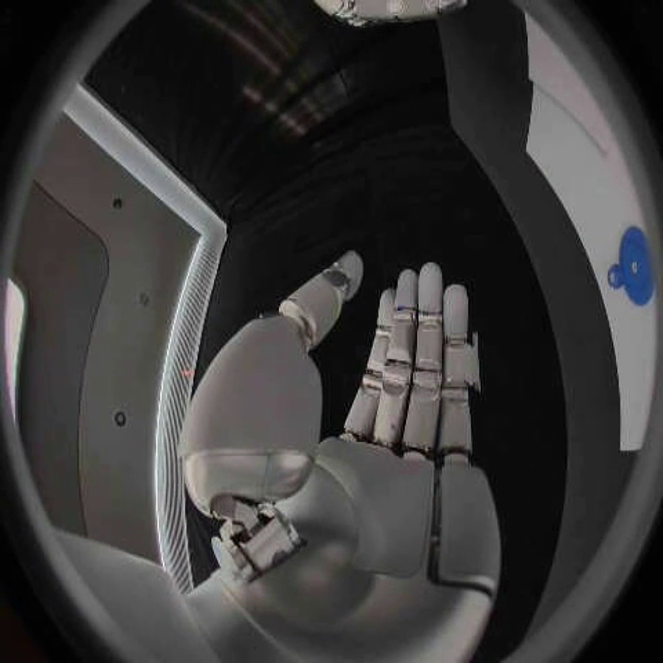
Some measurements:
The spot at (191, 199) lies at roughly 117.5 centimeters from the camera.
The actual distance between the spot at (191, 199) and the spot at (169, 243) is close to 37.2 centimeters.
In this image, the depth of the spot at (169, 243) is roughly 106.5 centimeters.
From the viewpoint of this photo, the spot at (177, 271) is 115.7 centimeters away.
